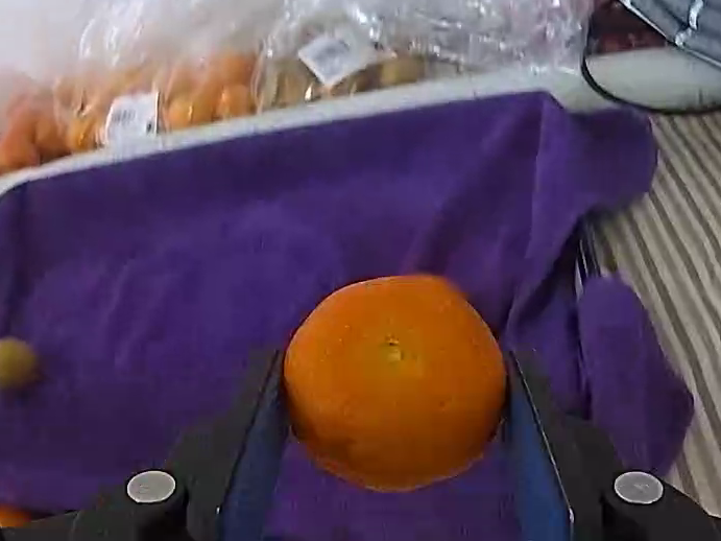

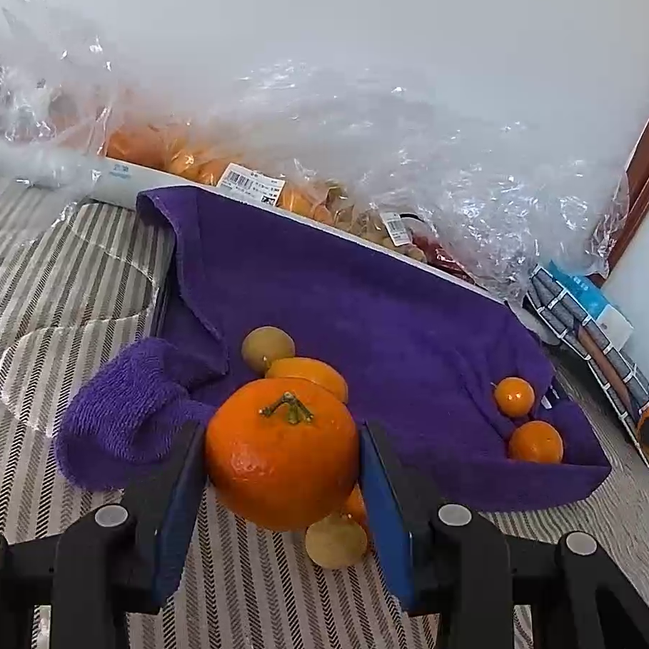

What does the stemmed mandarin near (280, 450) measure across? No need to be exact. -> 4 cm.
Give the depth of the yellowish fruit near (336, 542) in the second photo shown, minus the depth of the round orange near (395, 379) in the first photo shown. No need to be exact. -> 6 cm.
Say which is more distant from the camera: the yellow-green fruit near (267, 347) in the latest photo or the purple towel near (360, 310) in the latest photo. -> The purple towel.
